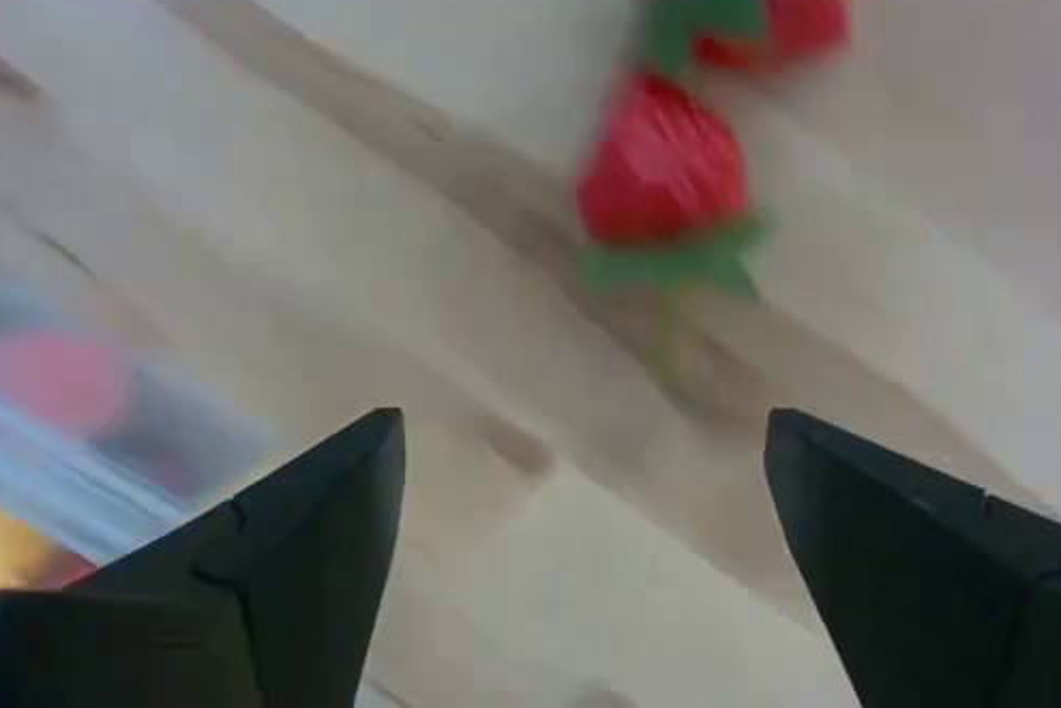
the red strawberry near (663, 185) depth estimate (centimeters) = 11.9
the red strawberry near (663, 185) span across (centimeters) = 2.9
